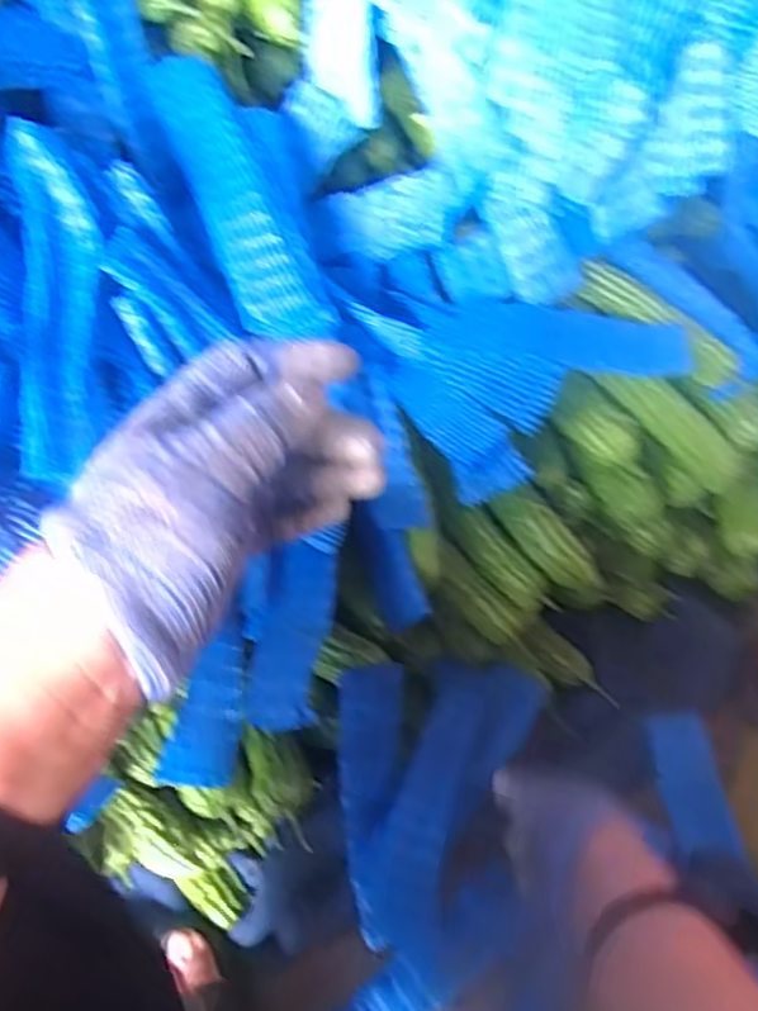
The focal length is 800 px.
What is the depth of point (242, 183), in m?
0.604
